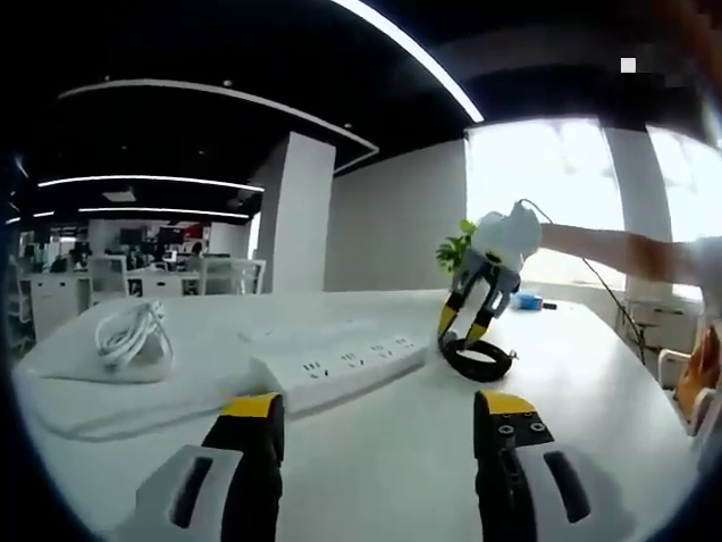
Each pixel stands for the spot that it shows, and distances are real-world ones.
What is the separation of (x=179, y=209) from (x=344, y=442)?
559.7cm

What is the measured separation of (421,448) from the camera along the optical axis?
0.425 feet

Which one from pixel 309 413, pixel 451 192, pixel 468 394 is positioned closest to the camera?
pixel 309 413

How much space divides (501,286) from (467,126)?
280.4cm

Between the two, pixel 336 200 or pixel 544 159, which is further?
pixel 336 200

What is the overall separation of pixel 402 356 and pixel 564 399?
0.201 metres

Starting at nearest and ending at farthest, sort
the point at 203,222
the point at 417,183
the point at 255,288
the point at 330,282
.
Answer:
the point at 255,288 → the point at 417,183 → the point at 330,282 → the point at 203,222

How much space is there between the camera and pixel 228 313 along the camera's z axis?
0.510 m

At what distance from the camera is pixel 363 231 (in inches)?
128.08

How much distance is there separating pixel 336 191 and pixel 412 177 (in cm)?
140.1

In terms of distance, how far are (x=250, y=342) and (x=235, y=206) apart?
4990 mm

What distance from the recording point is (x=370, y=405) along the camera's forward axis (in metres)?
0.192

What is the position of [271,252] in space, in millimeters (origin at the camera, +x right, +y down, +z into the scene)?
(-982, -207, 2521)

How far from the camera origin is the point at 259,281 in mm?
1478

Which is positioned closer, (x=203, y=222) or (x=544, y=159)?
(x=544, y=159)

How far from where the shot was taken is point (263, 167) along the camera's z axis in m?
2.993

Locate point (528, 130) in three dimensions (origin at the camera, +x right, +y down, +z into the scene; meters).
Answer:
(1.739, -1.541, 1.762)

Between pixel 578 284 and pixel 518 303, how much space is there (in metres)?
1.340

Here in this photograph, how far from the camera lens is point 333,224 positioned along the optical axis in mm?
3698

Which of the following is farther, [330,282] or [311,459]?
[330,282]

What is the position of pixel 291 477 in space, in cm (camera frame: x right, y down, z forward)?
(-4.3, 11.8, 9.6)

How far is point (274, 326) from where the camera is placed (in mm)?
435

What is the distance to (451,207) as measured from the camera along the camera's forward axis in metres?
2.410
